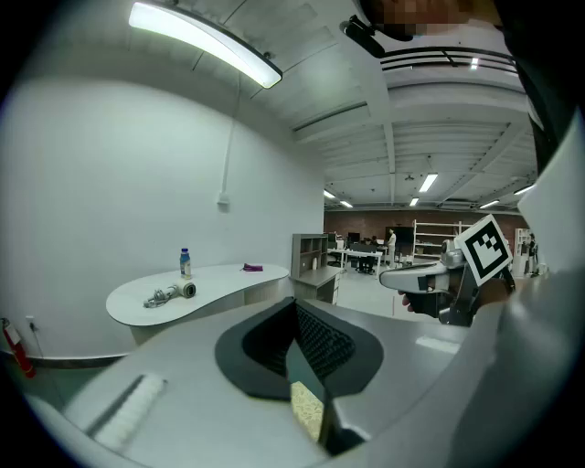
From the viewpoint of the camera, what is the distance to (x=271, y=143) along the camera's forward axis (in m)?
1.526

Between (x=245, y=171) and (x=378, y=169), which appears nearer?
(x=245, y=171)

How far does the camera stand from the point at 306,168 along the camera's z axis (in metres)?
2.161

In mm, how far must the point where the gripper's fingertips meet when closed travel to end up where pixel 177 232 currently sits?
1112

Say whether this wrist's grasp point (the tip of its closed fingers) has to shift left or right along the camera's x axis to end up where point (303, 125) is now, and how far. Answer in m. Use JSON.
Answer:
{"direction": "right", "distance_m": 0.162}

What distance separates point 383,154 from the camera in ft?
7.297

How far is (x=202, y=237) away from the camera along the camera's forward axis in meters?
0.988

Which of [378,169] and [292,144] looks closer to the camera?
[292,144]

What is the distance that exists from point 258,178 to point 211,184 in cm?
52.2

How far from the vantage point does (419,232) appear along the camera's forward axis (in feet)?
14.846

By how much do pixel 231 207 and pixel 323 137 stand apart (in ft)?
6.551

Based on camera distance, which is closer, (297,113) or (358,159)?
(297,113)

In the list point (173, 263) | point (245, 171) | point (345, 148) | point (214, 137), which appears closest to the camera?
point (173, 263)

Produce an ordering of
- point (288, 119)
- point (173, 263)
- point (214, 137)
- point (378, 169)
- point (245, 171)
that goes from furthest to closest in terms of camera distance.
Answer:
point (378, 169) → point (288, 119) → point (245, 171) → point (214, 137) → point (173, 263)

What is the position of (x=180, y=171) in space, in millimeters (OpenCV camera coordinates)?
(-833, -450, 813)

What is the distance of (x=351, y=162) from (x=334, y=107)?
1650 mm

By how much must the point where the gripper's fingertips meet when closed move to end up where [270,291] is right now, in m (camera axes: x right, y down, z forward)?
(-0.178, 0.398, 0.880)

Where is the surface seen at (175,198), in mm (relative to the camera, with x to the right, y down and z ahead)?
(-842, -238, 810)

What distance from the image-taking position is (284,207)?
1769mm

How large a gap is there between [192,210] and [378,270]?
15.900 ft

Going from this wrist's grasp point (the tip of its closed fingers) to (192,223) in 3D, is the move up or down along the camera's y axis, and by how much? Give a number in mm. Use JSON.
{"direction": "up", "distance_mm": 116}

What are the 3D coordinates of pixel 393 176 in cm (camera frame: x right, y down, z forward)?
(248.8, -135.4, 282.6)

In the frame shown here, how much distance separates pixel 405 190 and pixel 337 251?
3122 mm

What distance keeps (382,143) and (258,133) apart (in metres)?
2.095

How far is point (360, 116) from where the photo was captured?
4.032 ft

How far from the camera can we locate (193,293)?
0.546 metres

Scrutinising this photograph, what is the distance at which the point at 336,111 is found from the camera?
4.544 feet
